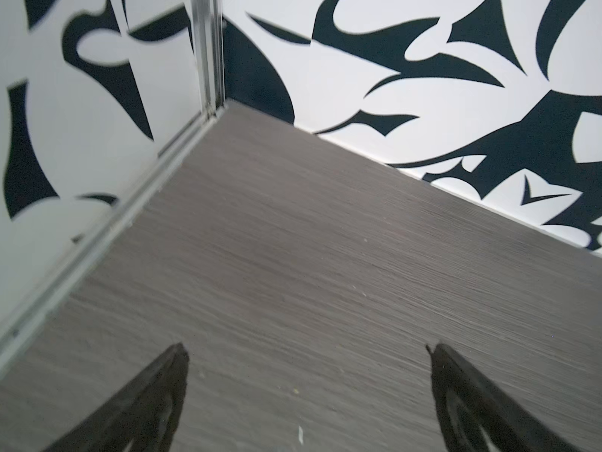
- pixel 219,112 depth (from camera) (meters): 0.429
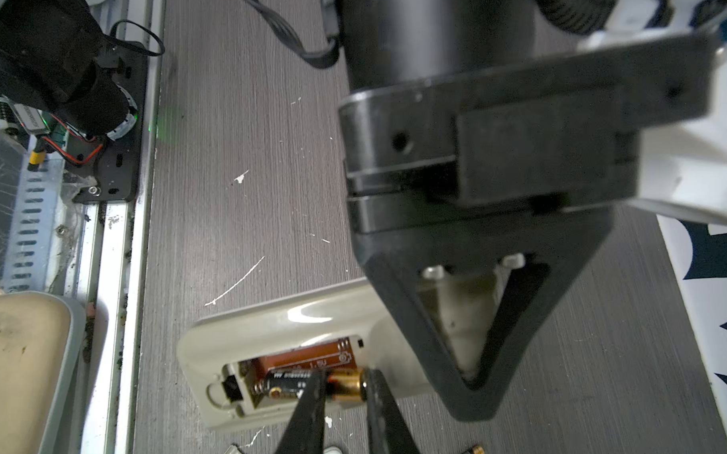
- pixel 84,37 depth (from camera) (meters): 0.213
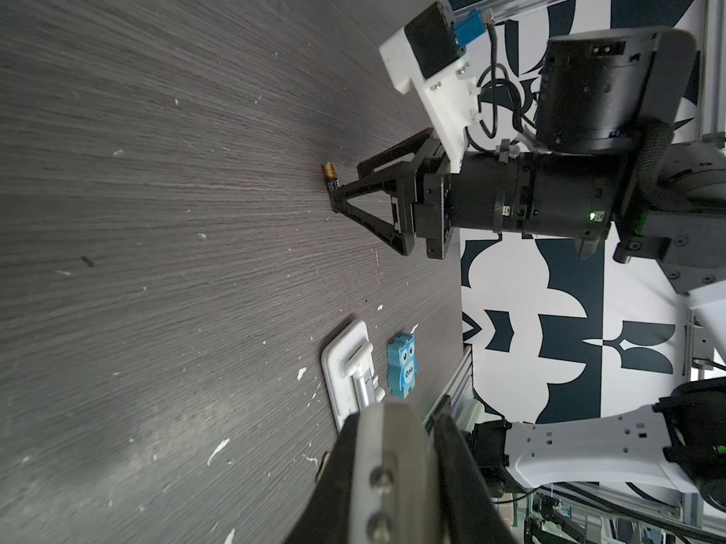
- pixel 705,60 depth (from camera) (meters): 0.444
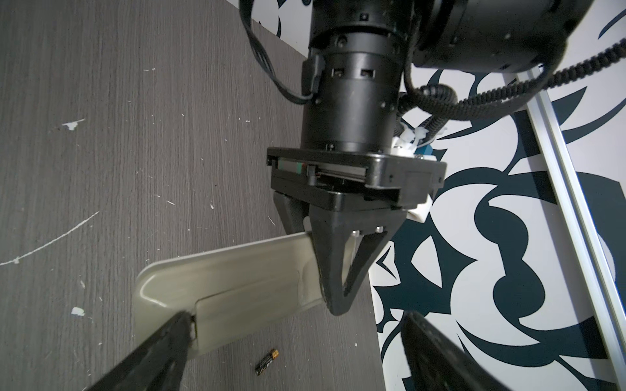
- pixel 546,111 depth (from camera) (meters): 0.413
